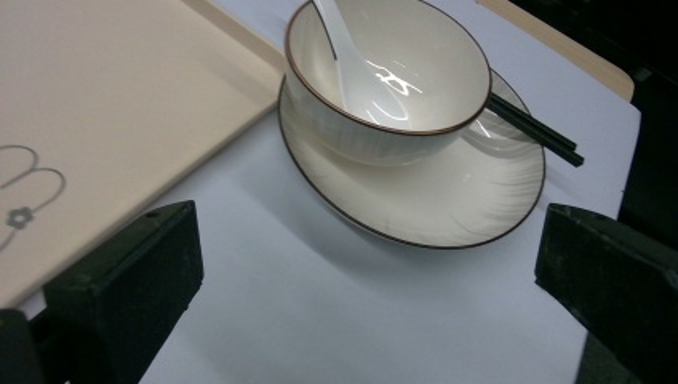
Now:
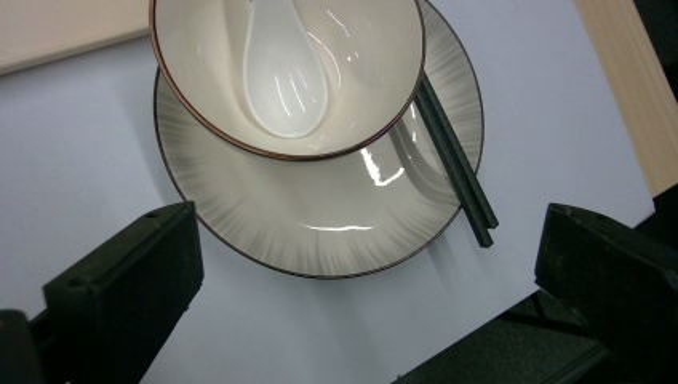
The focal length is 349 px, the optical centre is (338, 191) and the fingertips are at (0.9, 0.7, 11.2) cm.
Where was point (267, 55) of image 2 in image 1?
[355, 91]
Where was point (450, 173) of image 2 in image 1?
[524, 129]
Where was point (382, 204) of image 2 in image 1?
[480, 180]
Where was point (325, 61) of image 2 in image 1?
[401, 98]
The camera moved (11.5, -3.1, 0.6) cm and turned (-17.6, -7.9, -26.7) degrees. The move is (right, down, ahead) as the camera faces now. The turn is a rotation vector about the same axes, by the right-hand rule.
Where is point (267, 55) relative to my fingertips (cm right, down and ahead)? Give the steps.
Match in image 1: (355, 91)
Lens distortion: small
Corrected for the turn = (355, 91) rotated by (17.6, 7.9, 26.7) degrees = (487, -6)
Shift in x = 487 − 267 = 220 px
Pixels from centre = 487 − 338 = 149 px
Depth = (focal length × move right − pixels from centre × move ahead) / shift = (349 × 11.5 − 149 × 0.6) / 220 = (4013.5 − 89.4) / 220 = 3924.1 / 220 = 17.8 cm
Right of the camera = (x − centre x) × depth / focal length = (267 − 338) × 17.8 / 349 = -3.6 cm
Down from the camera = (y − centre y) × depth / focal length = (55 − 191) × 17.8 / 349 = -6.9 cm
Offset = (right, down, depth) − fingertips = (-3.6, -6.9, 17.8) − (0.9, 0.7, 11.2) = (-4.5, -7.6, 6.6) cm
Would closing now pinch that exact spot? no
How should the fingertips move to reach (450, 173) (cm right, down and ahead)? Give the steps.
Match in image 1: (524, 129)
Lens distortion: small
Corrected for the turn = (524, 129) rotated by (17.6, 7.9, 26.7) degrees = (643, 124)
Shift in x = 643 − 450 = 193 px
Pixels from centre = 643 − 338 = 305 px
Depth = (focal length × move right − pixels from centre × move ahead) / shift = (349 × 11.5 − 305 × 0.6) / 193 = (4013.5 − 183) / 193 = 3830.5 / 193 = 19.8 cm
Right of the camera = (x − centre x) × depth / focal length = (450 − 338) × 19.8 / 349 = 6.4 cm
Down from the camera = (y − centre y) × depth / focal length = (173 − 191) × 19.8 / 349 = -1.0 cm
Offset = (right, down, depth) − fingertips = (6.4, -1.0, 19.8) − (0.9, 0.7, 11.2) = (5.5, -1.7, 8.6) cm
Would closing now pinch that exact spot? no
